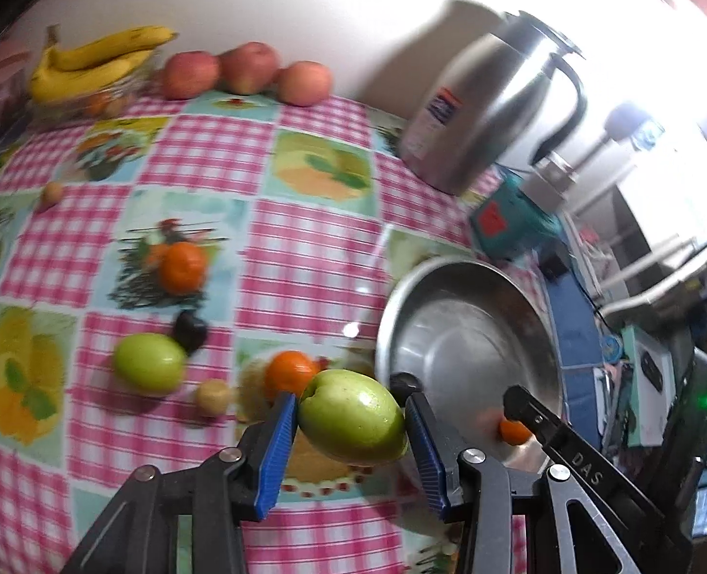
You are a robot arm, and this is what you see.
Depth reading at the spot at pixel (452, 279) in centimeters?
27.5 centimetres
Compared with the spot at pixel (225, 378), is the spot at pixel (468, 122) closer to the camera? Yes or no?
No
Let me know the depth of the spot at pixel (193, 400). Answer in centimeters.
16.6 centimetres
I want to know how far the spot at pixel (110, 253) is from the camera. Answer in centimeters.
18.1 centimetres
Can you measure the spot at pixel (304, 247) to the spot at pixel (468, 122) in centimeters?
23.5 centimetres
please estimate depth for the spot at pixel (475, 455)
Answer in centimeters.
6.7 centimetres
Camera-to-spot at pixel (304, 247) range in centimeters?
24.9 centimetres
